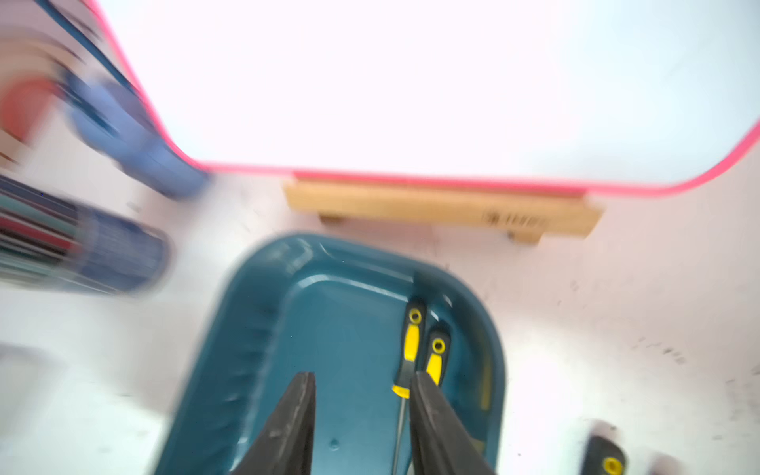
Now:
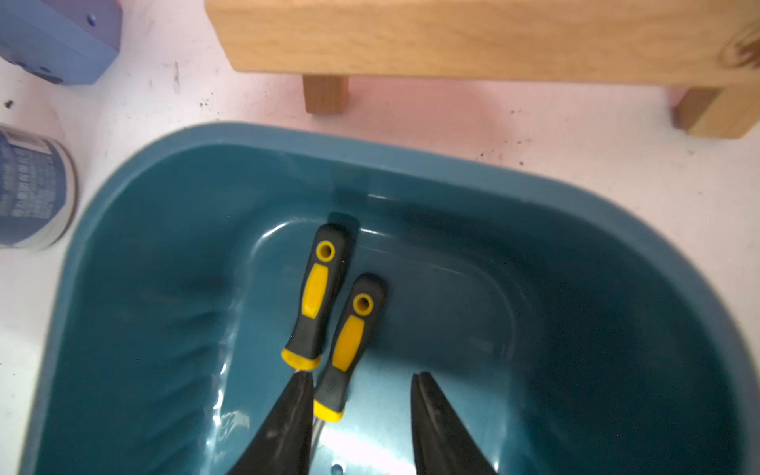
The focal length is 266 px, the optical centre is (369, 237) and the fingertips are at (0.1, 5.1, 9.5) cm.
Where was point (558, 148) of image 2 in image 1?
[453, 245]
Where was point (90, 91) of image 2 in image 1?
[187, 202]
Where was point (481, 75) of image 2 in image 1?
[401, 219]
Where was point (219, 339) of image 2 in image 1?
[264, 348]
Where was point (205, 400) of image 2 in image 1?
[252, 387]
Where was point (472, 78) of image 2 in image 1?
[397, 219]
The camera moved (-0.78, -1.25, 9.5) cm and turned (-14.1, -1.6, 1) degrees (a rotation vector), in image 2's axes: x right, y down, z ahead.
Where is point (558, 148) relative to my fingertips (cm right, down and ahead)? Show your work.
Same point in image 1: (453, 245)
Lens distortion: small
Without the rotation = (453, 245) rotated by (14.1, 1.6, -1) degrees = (463, 177)
Parallax in x = 463 - 558 = -95 px
Pixels from centre = 463 - 369 = 94 px
Depth = (focal length * move right - pixels from centre * move ahead) / parallax = (266 * (-0.78) - 94 * 9.5) / (-95) = (-207.48 - 893) / (-95) = -1100.48 / (-95) = 11.6 cm
Right of the camera ~ 8.3 cm
Down from the camera ~ -3.6 cm
From the fingertips = (right, down, depth) - fingertips = (8.3, -3.6, 11.6) - (0.1, 5.1, 9.5) = (8.2, -8.7, 2.1) cm
If I closed now, would that point be between the fingertips? no
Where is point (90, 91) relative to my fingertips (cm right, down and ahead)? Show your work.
Same point in image 1: (187, 202)
Lens distortion: small
Without the rotation = (187, 202) rotated by (14.1, 1.6, -1) degrees = (185, 136)
Parallax in x = 185 - 90 = 95 px
Pixels from centre = 185 - 369 = -184 px
Depth = (focal length * move right - pixels from centre * move ahead) / parallax = (266 * (-0.78) - (-184) * 9.5) / 95 = (-207.48 - (-1748)) / 95 = 1540.52 / 95 = 16.2 cm
Right of the camera ~ -17.1 cm
Down from the camera ~ -8.3 cm
From the fingertips = (right, down, depth) - fingertips = (-17.1, -8.3, 16.2) - (0.1, 5.1, 9.5) = (-17.2, -13.4, 6.7) cm
If I closed now, would that point be between the fingertips? no
